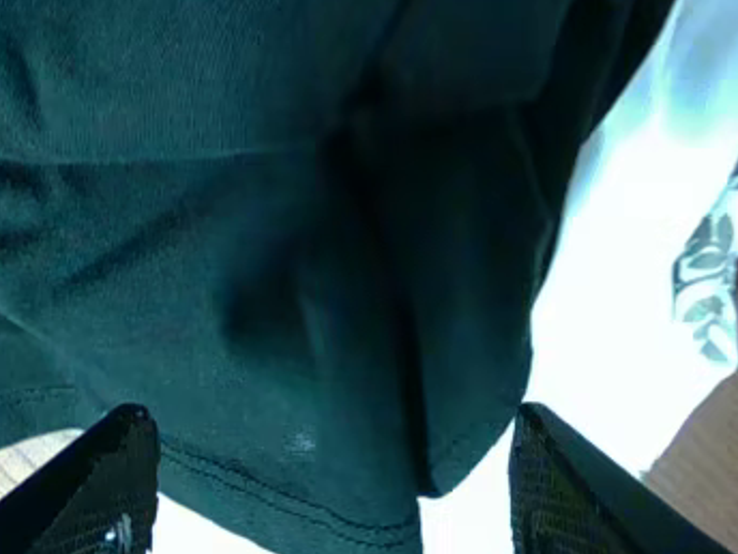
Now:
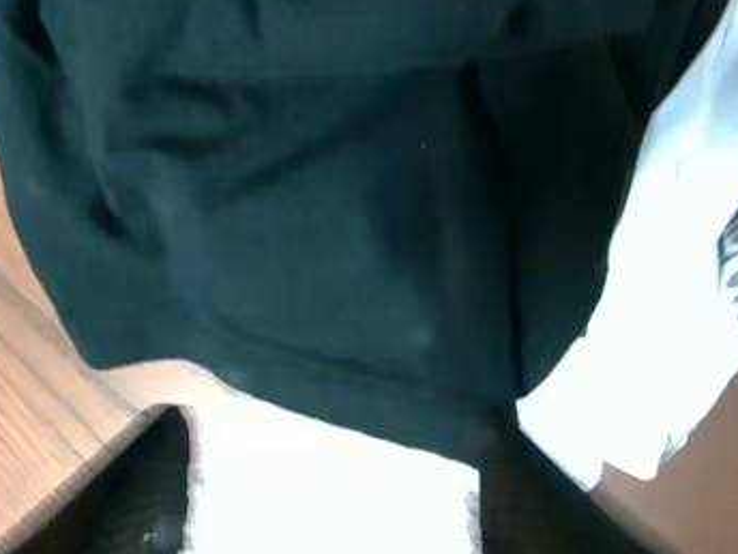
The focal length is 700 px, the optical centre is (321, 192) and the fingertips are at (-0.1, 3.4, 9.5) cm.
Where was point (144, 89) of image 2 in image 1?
out of view
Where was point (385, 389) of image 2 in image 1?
[270, 500]
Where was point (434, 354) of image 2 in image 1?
[319, 467]
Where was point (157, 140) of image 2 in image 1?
out of view
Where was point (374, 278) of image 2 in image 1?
[240, 378]
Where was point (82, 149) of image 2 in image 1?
out of view
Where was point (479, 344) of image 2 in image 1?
[366, 465]
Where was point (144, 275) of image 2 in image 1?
[10, 352]
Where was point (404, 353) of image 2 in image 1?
[288, 459]
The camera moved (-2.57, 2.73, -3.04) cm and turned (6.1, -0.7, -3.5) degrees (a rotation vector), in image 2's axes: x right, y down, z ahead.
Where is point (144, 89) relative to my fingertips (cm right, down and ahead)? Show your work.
Match in image 1: out of view, so can't triangulate
Estimated depth ≈ 14.3 cm
Right of the camera = (x - centre x) × depth / focal length = (144 - 321) × 14.3 / 700 = -3.6 cm
Down from the camera = (y - centre y) × depth / focal length = (89 - 192) × 14.3 / 700 = -2.1 cm
Offset = (right, down, depth) - fingertips = (-3.6, -2.1, 14.3) - (-0.1, 3.4, 9.5) = (-3.5, -5.5, 4.8) cm
Between the fingers? no
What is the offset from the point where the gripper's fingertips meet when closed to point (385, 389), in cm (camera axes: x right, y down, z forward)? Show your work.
Match in image 1: (270, 500)
Lens distortion: small
Corrected for the turn = (270, 500) rotated by (-6.1, 0.7, 3.5) degrees = (254, 590)
Disparity in y = 590 - 389 = 201 px
Pixels from centre = 590 - 192 = 398 px
Depth = (focal length × move down - pixels from centre × move ahead) / disparity = (700 × 2.73 - 398 × (-3.04)) / 201 = (1911 - (-1209.92)) / 201 = 3120.92 / 201 = 15.5 cm
Right of the camera = (x - centre x) × depth / focal length = (385 - 321) × 15.5 / 700 = 1.4 cm
Down from the camera = (y - centre y) × depth / focal length = (389 - 192) × 15.5 / 700 = 4.4 cm
Offset = (right, down, depth) - fingertips = (1.4, 4.4, 15.5) - (-0.1, 3.4, 9.5) = (1.5, 1.0, 6.0) cm
Between the fingers? no
